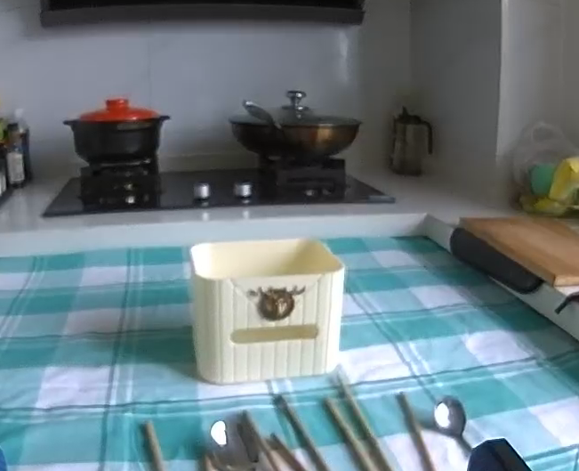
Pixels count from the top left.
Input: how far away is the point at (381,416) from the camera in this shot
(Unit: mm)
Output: 540 mm
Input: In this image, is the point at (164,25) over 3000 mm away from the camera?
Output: no
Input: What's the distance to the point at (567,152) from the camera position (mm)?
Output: 1114 mm
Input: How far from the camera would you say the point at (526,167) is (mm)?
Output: 1178 mm
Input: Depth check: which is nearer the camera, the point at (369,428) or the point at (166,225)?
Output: the point at (369,428)
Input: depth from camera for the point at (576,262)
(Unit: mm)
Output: 787 mm
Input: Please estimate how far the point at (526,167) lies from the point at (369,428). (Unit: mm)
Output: 886 mm
